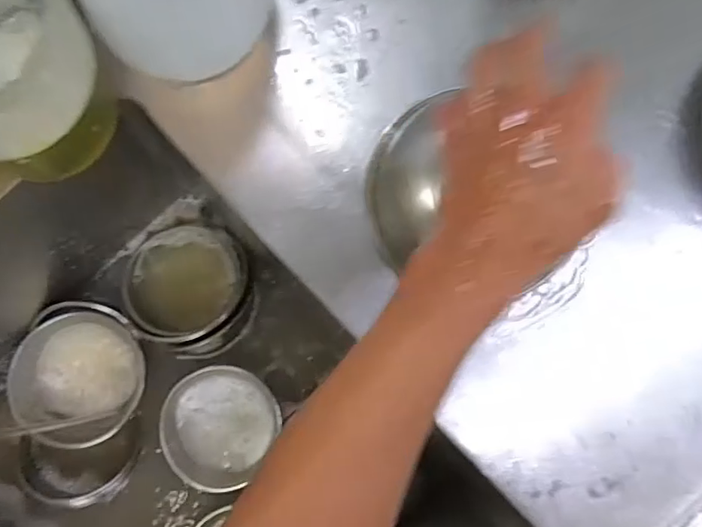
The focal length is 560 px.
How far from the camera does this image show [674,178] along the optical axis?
0.510 m

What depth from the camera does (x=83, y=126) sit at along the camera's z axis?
0.413 metres

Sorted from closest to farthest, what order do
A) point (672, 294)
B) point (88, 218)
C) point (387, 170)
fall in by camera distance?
1. point (387, 170)
2. point (672, 294)
3. point (88, 218)

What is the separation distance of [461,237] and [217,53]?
0.886 feet

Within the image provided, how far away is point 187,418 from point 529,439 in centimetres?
44.2

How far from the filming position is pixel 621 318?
0.492 meters

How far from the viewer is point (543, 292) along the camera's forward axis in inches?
18.73

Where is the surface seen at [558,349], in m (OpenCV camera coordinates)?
(0.164, 0.073, 0.480)

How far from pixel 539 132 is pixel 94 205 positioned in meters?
0.587

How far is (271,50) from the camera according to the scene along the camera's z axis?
0.478 m

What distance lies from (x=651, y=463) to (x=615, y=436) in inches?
1.28

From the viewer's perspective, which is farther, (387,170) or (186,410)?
(186,410)

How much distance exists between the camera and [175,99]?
454 mm

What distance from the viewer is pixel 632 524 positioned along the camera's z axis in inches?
17.47

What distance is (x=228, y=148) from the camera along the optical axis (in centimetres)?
46.8

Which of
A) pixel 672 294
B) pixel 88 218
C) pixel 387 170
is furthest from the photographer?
pixel 88 218

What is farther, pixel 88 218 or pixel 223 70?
pixel 88 218

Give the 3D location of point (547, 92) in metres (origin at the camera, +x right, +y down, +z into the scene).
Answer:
(0.099, -0.087, 0.319)

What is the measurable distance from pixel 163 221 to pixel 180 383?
0.732ft

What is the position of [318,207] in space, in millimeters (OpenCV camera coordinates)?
(-31, -45, 466)

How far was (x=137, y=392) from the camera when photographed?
0.685 metres

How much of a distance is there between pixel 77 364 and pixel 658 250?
666mm
